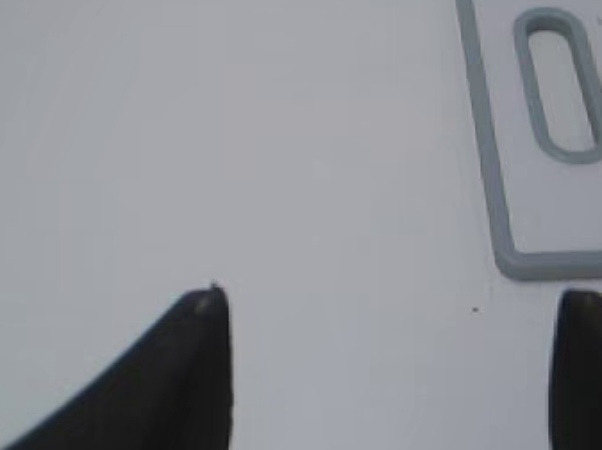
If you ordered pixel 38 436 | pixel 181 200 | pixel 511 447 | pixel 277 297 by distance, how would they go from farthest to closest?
pixel 181 200 > pixel 277 297 > pixel 511 447 > pixel 38 436

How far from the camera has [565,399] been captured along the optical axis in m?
0.111

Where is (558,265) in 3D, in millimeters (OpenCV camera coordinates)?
(114, 18, 385)

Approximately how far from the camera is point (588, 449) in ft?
0.338

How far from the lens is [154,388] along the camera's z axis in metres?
0.094

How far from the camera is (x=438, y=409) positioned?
0.361 metres

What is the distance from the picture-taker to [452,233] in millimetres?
407

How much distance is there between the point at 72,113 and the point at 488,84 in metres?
0.219

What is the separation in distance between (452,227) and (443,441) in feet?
0.331

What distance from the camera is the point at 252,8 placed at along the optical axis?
506 mm

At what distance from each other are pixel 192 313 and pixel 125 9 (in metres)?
0.434

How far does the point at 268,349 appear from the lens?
15.06 inches

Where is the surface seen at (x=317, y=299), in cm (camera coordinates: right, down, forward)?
(0.7, 3.2, 39.4)

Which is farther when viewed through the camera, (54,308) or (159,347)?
(54,308)

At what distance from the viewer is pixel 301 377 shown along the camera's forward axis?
37.5 cm

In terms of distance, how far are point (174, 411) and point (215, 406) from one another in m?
0.018

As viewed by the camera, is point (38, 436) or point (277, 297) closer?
point (38, 436)

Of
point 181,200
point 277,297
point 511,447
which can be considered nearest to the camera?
point 511,447

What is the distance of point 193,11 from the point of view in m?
0.508

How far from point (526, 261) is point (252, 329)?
0.404 ft

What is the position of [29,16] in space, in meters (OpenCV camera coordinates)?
(-0.157, -0.121, 0.515)

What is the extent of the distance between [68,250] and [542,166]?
22.7 cm
